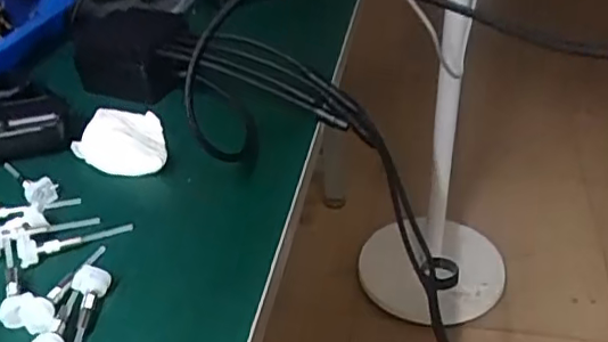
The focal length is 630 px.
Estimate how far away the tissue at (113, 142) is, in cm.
45.7
